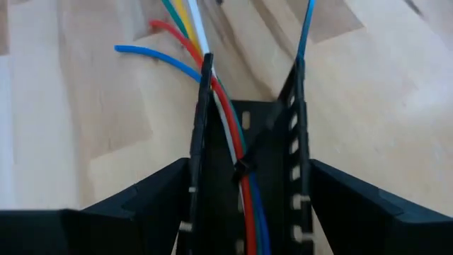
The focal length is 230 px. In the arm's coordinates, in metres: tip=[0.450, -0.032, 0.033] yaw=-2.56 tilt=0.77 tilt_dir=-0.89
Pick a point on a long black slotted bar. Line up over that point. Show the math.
Long black slotted bar: pixel (221, 205)
Going straight down, the gripper lands at: (250, 179)
Offset right in the image ≈ -0.017 m
Offset up in the image ≈ -0.014 m
Image right, in the arm's axes = (cos(yaw), sin(yaw)) = (cos(-2.56), sin(-2.56)) = (-0.836, -0.549)
Image up, in the arm's axes = (-sin(yaw), cos(yaw)) = (0.549, -0.836)
Move = offset right × image right + offset up × image up = -0.017 × (-0.836, -0.549) + (-0.014) × (0.549, -0.836) = (0.007, 0.021) m
New position = tip + move = (0.450, -0.032) + (0.007, 0.021) = (0.457, -0.011) m
Distance to move = √(0.007² + 0.021²) = 0.022 m
Lined up before moving (within 0.02 m)? 0.022 ≥ 0.02, so no
